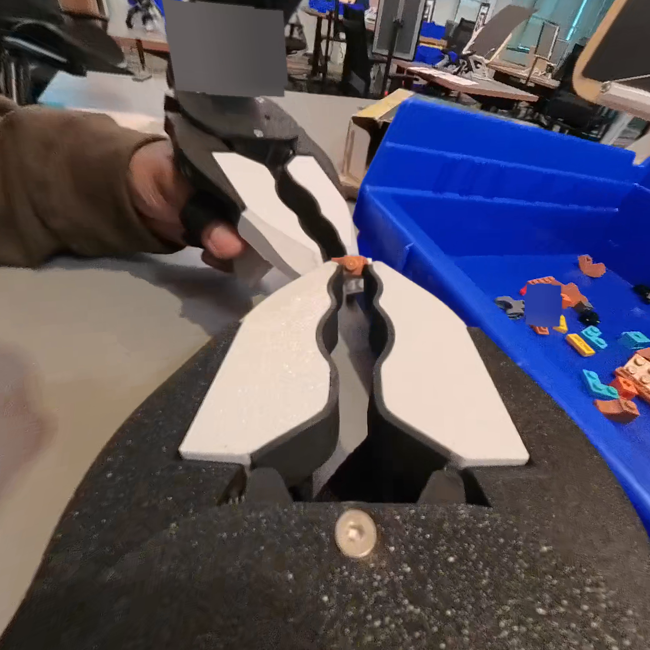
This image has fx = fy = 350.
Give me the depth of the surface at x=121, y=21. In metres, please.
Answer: approximately 1.766 metres
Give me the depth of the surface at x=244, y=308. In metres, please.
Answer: approximately 0.268 metres
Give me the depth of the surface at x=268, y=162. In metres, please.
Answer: approximately 0.211 metres
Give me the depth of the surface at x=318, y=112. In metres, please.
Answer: approximately 0.680 metres
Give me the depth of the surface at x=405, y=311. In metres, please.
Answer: approximately 0.099 metres
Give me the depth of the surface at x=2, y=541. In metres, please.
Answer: approximately 0.163 metres
